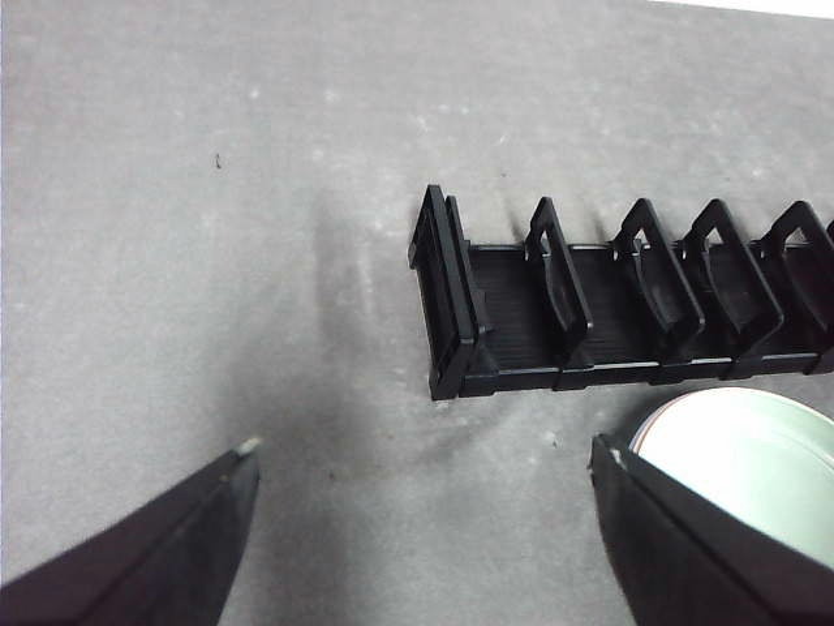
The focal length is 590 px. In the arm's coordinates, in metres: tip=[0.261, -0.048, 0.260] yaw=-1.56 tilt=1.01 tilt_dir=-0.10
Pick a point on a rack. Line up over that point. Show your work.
Rack: pixel (613, 314)
Spot straight below the gripper: below the picture
Gap right in the picture ≈ 0.173 m
Gap up in the picture ≈ 0.209 m
Picture right, in the arm's axes = (cos(yaw), sin(yaw)) = (cos(-1.56), sin(-1.56)) = (0.011, -1.000)
Picture up, in the arm's axes = (-sin(yaw), cos(yaw)) = (1.000, 0.011)
Move = gap right · picture right + gap up · picture up = 0.173 · (0.011, -1.000) + 0.209 · (1.000, 0.011) = (0.211, -0.171) m
Goal = tip + move = (0.261, -0.048) + (0.211, -0.171) = (0.472, -0.219) m
Distance to move = √(0.211² + (-0.171)²) = 0.272 m
Lined up already (within 0.02 m)? 0.272 ≥ 0.02, so no
